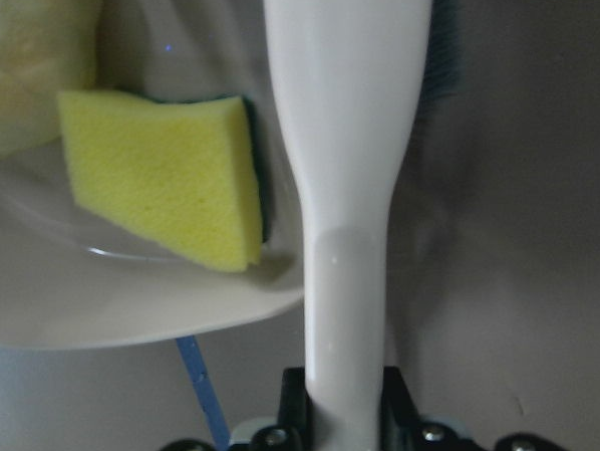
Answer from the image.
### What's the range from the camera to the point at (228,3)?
15.2 cm

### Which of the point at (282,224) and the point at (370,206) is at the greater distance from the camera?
the point at (282,224)

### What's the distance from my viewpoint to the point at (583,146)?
14.3 cm

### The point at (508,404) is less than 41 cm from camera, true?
yes

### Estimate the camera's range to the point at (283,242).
18.0 cm

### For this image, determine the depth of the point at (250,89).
16.2 cm

